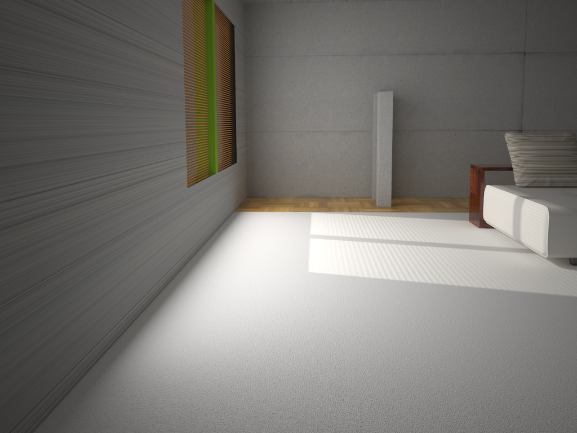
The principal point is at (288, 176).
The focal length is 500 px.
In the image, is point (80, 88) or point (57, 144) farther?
point (80, 88)

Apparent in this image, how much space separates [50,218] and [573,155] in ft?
17.5

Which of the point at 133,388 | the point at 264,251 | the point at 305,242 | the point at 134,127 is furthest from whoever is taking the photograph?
the point at 305,242

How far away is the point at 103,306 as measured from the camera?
2.69 m

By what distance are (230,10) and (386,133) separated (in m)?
2.76

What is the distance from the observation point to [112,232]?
9.23ft

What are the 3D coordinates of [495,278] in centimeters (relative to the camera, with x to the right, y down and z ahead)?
(164, 81, 396)

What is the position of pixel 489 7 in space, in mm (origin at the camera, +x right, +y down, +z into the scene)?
(3158, -2656, 7831)

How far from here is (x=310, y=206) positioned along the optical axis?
24.2 ft

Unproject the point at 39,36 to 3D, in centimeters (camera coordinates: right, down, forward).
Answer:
(-104, -58, 207)

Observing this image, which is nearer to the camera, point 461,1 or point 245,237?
point 245,237

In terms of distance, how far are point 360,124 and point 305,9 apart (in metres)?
2.05

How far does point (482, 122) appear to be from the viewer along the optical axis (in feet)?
26.3

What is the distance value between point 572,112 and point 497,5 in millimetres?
2081

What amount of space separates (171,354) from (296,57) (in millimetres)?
6152

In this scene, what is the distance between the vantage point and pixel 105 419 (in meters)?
2.12

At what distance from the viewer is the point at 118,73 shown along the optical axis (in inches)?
114

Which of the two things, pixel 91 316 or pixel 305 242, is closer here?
pixel 91 316

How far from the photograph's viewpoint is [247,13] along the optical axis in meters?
8.04

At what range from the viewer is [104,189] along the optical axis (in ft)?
8.88

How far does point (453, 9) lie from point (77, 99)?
6930 millimetres

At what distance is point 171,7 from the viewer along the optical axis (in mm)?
3961

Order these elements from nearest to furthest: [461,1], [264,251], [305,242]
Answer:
1. [264,251]
2. [305,242]
3. [461,1]
